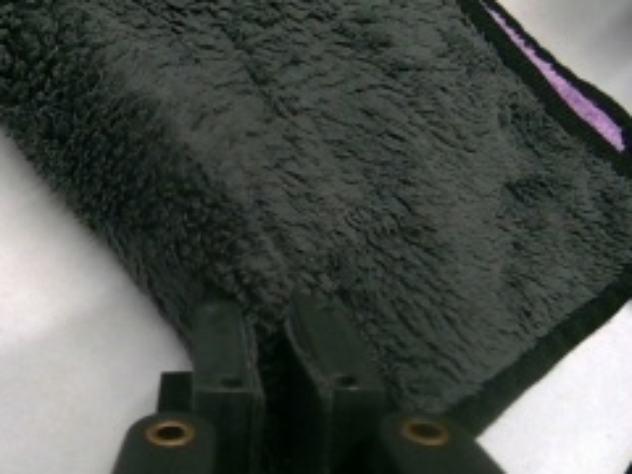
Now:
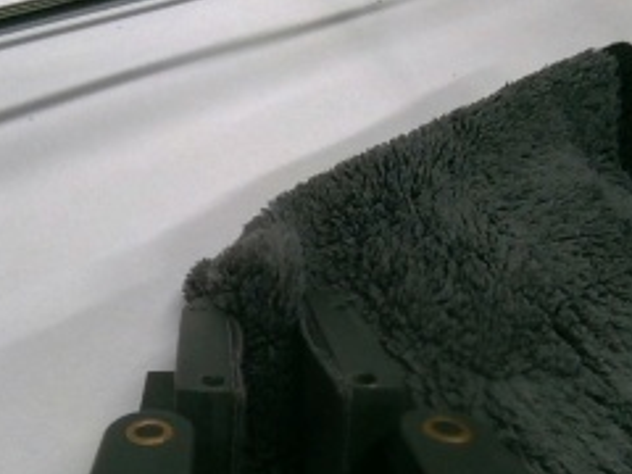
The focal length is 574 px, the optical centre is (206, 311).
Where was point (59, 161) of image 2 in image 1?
out of view
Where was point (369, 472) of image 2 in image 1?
on the gripper
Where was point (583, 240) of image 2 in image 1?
out of view
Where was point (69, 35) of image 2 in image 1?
out of view
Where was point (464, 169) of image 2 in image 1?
out of view
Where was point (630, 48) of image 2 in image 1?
out of view
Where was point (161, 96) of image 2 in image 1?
out of view
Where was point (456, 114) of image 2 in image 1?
out of view
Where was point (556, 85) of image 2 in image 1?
out of view
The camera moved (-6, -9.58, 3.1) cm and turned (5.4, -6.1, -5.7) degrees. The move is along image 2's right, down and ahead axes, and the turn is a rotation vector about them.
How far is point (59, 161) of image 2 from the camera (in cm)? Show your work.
In image 1: out of view, so can't triangulate
Depth by eye: about 12.6 cm
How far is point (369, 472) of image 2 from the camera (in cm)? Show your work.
In image 1: it moves with the camera, so can't triangulate
Depth by eye: about 7.3 cm
